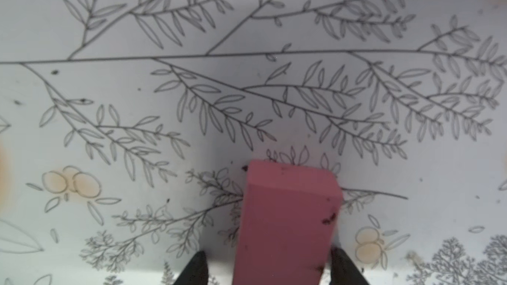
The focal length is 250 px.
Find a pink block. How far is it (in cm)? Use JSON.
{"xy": [294, 197], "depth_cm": 7.3}
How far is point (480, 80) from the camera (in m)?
0.078
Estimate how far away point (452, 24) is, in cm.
7.3
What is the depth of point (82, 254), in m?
0.096
